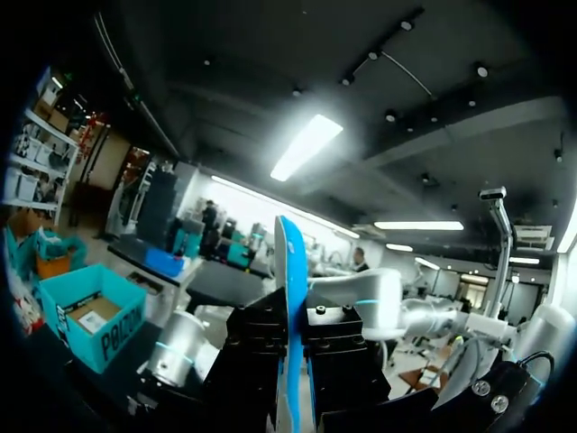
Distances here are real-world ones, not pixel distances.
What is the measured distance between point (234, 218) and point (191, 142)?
95.75 inches

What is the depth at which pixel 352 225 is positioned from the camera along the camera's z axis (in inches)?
200.07

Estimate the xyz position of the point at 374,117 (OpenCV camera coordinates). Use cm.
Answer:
(100.9, -128.4, 195.9)

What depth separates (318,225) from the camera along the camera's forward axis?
522.6 centimetres

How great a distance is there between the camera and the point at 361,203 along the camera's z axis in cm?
444.4

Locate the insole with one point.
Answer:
(290, 335)

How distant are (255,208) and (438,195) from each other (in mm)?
4353

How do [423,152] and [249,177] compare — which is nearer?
[423,152]

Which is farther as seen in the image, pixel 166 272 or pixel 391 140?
pixel 391 140

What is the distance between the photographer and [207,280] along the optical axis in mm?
1565

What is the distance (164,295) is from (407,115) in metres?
3.266

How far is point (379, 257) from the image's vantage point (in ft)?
17.331

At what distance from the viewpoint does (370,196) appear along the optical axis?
3884 millimetres

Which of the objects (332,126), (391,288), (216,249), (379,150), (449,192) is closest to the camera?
(391,288)

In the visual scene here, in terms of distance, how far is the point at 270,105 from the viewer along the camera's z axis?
2432 mm

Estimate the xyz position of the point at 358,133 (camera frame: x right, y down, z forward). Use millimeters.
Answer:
(915, -1226, 2370)

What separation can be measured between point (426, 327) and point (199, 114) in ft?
14.275

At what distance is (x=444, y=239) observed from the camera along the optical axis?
3825 millimetres
